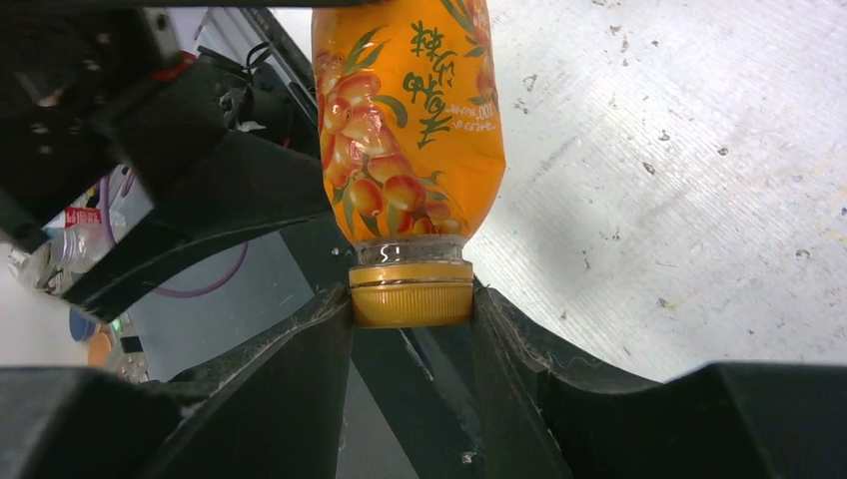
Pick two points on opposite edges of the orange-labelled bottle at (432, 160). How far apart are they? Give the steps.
True span ≈ 5.7 cm
Endpoints: (322, 170), (504, 155)
Span in the image = √((504 - 322)² + (170 - 155)²) = 183 px
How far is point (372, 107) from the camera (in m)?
0.119
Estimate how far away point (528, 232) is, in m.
0.355
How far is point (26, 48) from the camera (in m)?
0.117
